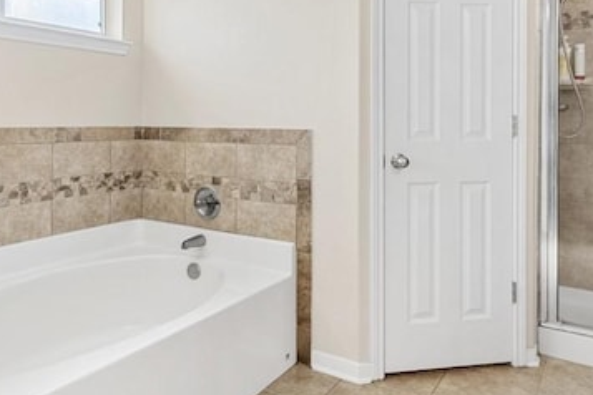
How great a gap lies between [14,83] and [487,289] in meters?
2.25

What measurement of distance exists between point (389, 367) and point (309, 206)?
2.49 ft

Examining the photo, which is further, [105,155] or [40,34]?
[105,155]

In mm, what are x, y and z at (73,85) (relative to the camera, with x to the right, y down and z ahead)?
(-1070, -538, 2467)

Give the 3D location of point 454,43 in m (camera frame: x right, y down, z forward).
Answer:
(0.67, -0.66, 2.32)

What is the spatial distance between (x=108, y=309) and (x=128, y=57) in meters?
1.29

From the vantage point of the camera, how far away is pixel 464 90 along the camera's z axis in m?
2.36

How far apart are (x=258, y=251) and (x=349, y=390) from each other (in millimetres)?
706

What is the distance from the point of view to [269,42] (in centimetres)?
245

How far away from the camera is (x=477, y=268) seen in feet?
8.15

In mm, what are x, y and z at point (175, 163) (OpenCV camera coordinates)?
(-642, -182, 2787)

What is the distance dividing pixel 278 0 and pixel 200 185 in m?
0.98

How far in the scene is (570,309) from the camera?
278 cm

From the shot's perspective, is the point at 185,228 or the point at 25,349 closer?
the point at 25,349

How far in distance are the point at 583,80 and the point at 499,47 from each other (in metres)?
0.73

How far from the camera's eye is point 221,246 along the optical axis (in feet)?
8.64

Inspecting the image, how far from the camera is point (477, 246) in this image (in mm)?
2475

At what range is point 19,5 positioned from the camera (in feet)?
7.54

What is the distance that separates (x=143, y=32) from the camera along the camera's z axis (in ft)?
9.23

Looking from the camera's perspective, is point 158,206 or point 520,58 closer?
point 520,58

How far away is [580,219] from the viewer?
2.84 m
